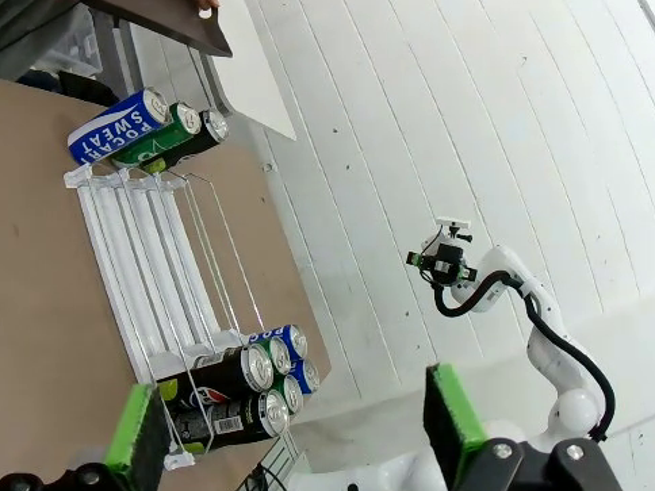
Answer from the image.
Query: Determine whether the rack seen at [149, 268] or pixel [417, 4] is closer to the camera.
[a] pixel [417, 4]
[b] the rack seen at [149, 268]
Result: b
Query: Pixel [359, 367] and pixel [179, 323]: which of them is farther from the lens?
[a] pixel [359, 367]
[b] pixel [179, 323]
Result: a
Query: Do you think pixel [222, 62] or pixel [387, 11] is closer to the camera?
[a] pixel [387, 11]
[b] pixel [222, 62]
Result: b
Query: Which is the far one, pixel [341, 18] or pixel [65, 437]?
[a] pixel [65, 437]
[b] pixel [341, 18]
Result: b
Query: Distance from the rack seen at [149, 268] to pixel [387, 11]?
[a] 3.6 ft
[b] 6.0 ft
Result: b
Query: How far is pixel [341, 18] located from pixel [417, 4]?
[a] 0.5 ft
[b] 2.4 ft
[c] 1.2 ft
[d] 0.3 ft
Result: c
